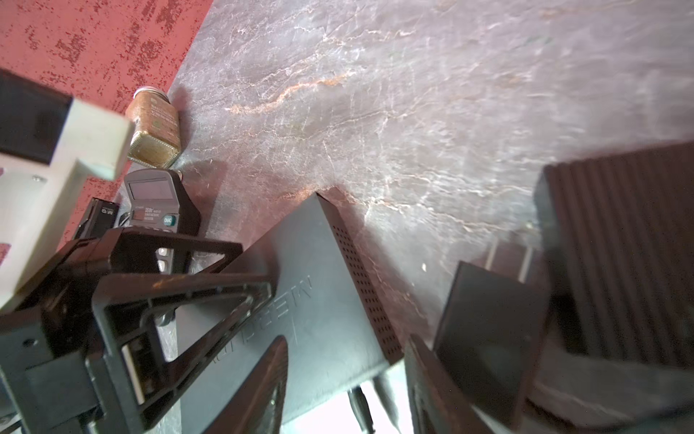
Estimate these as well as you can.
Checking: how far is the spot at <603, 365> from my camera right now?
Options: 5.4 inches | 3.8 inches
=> 3.8 inches
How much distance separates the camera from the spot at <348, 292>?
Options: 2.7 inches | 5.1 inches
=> 5.1 inches
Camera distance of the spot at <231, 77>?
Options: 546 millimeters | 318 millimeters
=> 318 millimeters
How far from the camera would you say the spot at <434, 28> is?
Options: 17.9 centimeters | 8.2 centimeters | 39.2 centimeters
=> 17.9 centimeters
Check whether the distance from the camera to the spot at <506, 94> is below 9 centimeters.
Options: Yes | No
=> No
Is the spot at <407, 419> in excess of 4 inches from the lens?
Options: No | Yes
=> Yes
